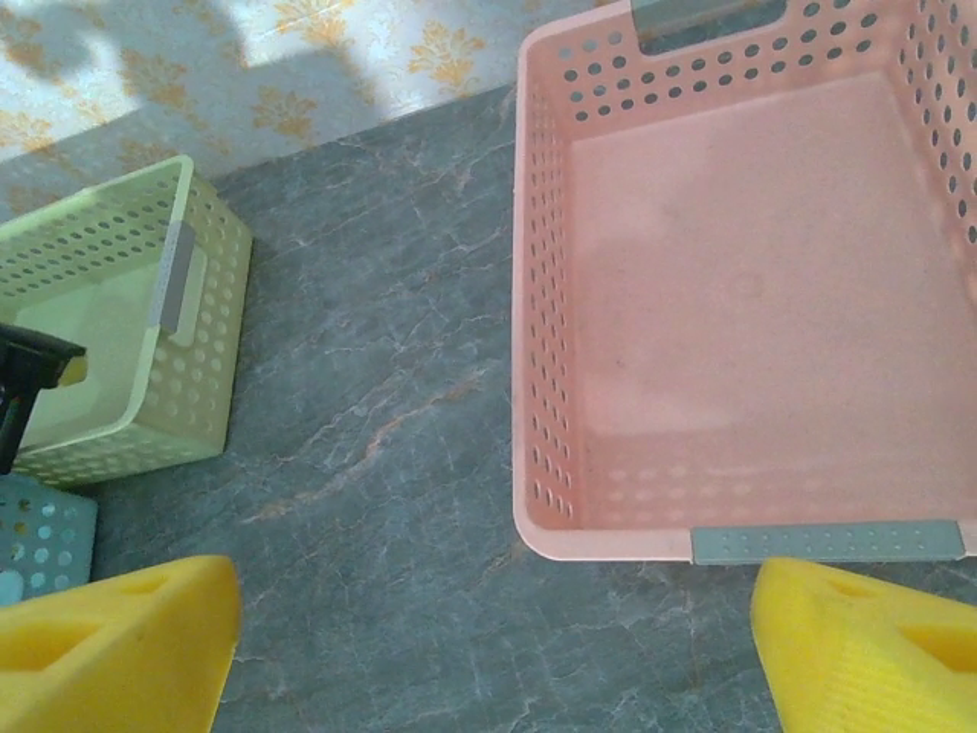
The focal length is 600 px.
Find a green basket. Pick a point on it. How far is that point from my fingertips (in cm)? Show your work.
Where the fingertips would meet: pixel (497, 586), depth ≈ 9.3 cm
Green basket: pixel (130, 268), depth ≈ 50.2 cm
Ahead = object depth - fingertip depth = 50.2 - 9.3 = 40.9 cm
Right of the fingertips ≈ -30.9 cm
Down from the fingertips ≈ -11.5 cm
Total distance = √(ahead² + right² + down²) = √(40.9² + (-30.9)² + (-11.5)²) = 52.5 cm
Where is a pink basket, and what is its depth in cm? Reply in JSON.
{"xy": [744, 278], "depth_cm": 32.4}
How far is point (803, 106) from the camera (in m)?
0.356
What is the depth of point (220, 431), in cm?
40.3
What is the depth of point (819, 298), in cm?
30.6
